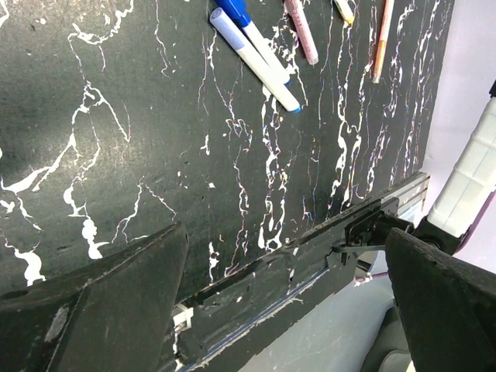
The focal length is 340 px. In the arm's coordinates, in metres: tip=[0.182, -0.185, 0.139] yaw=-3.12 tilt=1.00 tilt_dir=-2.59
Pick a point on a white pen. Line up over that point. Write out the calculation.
White pen: at (220, 19)
Spot straight below the gripper: (132, 168)
Gap right in the image ≈ 0.080 m
Gap up in the image ≈ 0.089 m
Image right, in the arm's axes = (cos(yaw), sin(yaw)) = (cos(-3.12), sin(-3.12)) = (-1.000, -0.022)
Image up, in the arm's axes = (-sin(yaw), cos(yaw)) = (0.022, -1.000)
Move = gap right × image right + gap up × image up = 0.080 × (-1.000, -0.022) + 0.089 × (0.022, -1.000) = (-0.078, -0.091) m
Goal = tip + move = (0.182, -0.185) + (-0.078, -0.091) = (0.104, -0.276) m
Length of the move = √((-0.078)² + (-0.091)²) = 0.120 m
Already lined up (within 0.02 m)? 0.120 ≥ 0.02, so no
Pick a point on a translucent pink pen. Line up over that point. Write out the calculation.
Translucent pink pen: at (300, 19)
Spot straight below the gripper: (132, 168)
Gap right in the image ≈ 0.171 m
Gap up in the image ≈ 0.091 m
Image right, in the arm's axes = (cos(yaw), sin(yaw)) = (cos(-3.12), sin(-3.12)) = (-1.000, -0.022)
Image up, in the arm's axes = (-sin(yaw), cos(yaw)) = (0.022, -1.000)
Move = gap right × image right + gap up × image up = 0.171 × (-1.000, -0.022) + 0.091 × (0.022, -1.000) = (-0.169, -0.095) m
Goal = tip + move = (0.182, -0.185) + (-0.169, -0.095) = (0.013, -0.280) m
Length of the move = √((-0.169)² + (-0.095)²) = 0.194 m
Already lined up (within 0.02 m)? 0.194 ≥ 0.02, so no
